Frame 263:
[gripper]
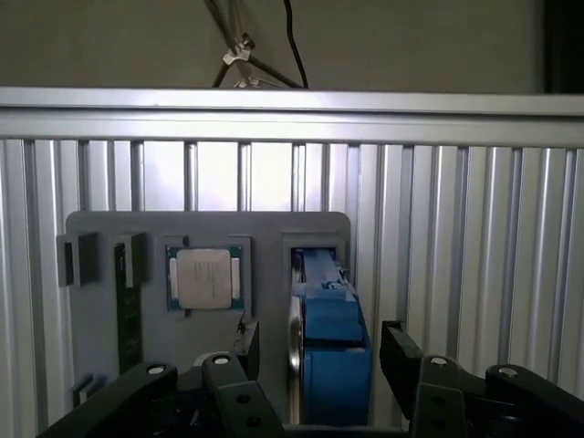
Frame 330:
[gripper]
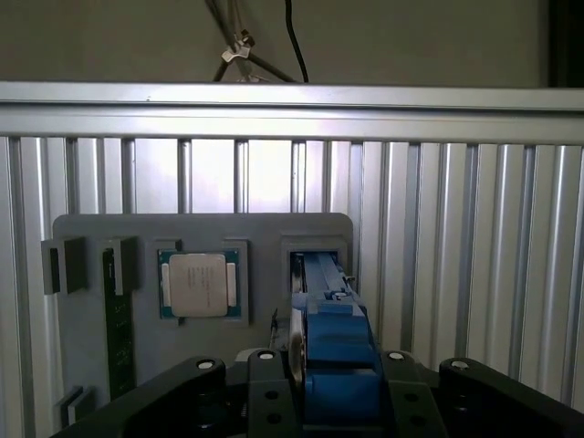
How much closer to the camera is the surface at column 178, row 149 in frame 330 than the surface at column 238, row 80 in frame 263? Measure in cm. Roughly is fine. 59 cm.
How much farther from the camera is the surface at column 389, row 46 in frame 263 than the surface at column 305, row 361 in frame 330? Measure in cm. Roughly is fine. 90 cm.
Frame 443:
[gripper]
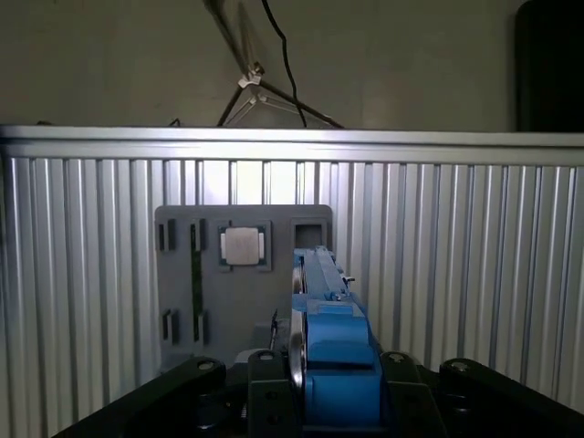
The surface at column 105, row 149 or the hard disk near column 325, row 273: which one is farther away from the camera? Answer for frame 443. The surface at column 105, row 149.
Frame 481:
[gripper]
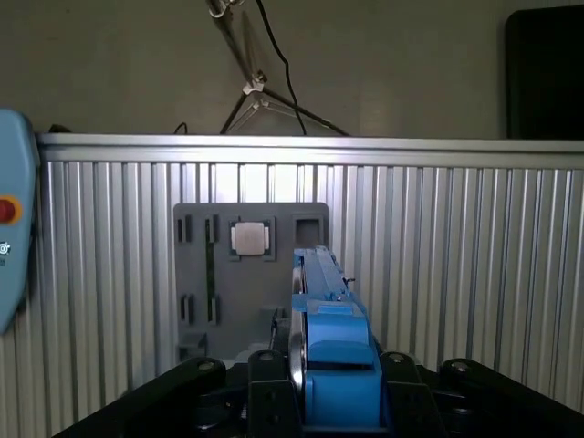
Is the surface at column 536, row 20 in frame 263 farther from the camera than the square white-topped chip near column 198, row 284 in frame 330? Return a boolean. True
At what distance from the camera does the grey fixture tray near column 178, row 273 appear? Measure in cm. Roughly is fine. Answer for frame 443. 42 cm.
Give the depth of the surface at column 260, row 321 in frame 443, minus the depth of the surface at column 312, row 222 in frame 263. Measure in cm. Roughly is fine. 17 cm.
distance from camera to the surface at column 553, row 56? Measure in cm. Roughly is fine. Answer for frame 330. 99 cm.
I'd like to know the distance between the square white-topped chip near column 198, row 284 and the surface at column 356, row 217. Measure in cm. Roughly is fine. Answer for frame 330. 11 cm.
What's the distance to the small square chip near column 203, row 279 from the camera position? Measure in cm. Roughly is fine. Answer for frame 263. 24 cm.
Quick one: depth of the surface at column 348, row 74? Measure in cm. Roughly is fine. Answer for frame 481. 123 cm.
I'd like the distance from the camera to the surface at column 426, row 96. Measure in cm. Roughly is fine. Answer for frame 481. 123 cm.
